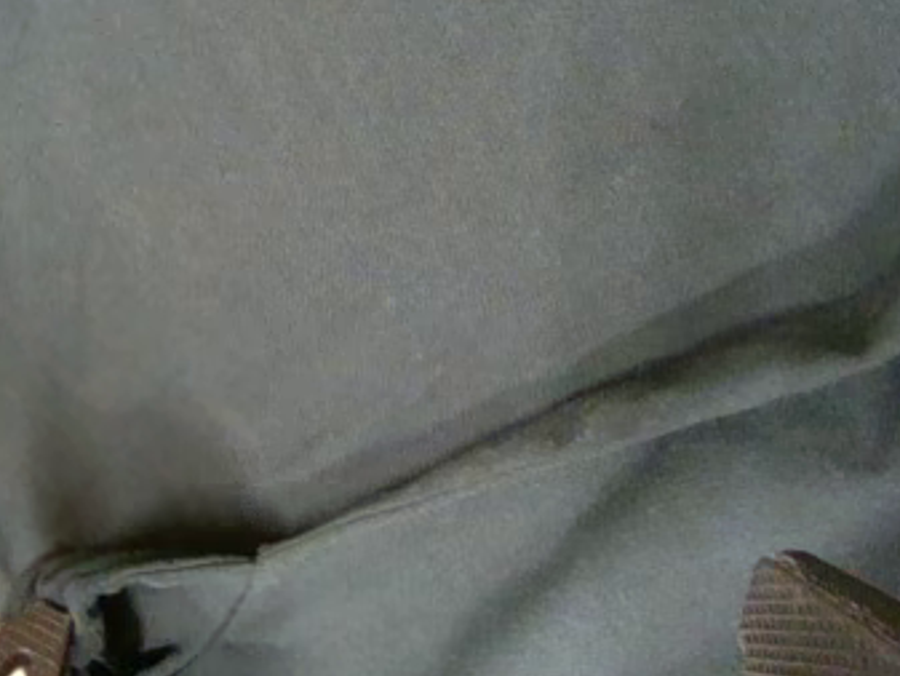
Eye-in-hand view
Measured left/right from the fingertips, the black cloth @ (487, 204) sits 4 centimetres right.
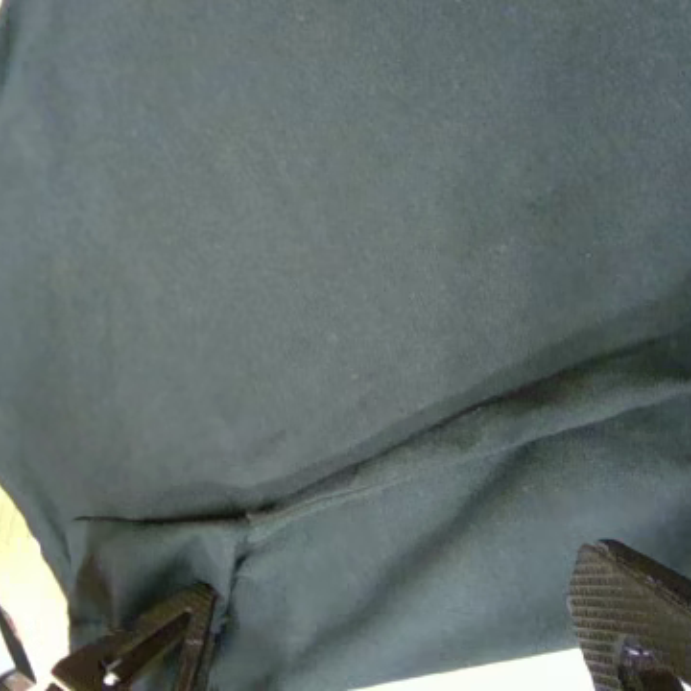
Measured left/right from the fingertips, the black cloth @ (398, 285) sits 4 centimetres right.
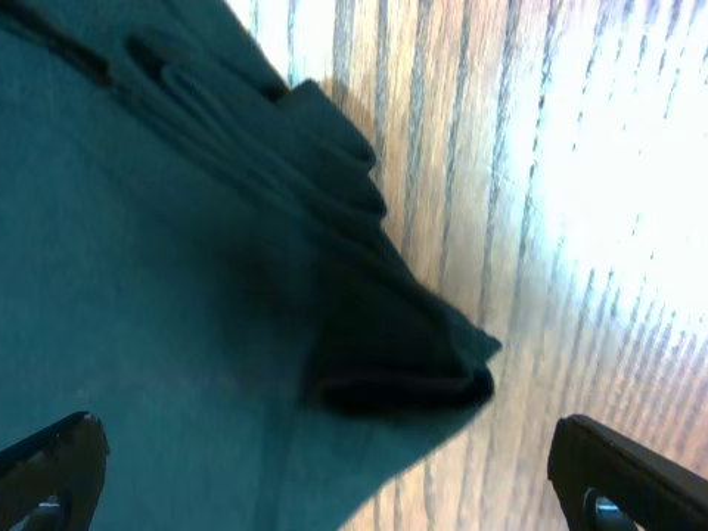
Measured left/right from the fingertips, the grey garment @ (133, 267) sits 6 centimetres left.
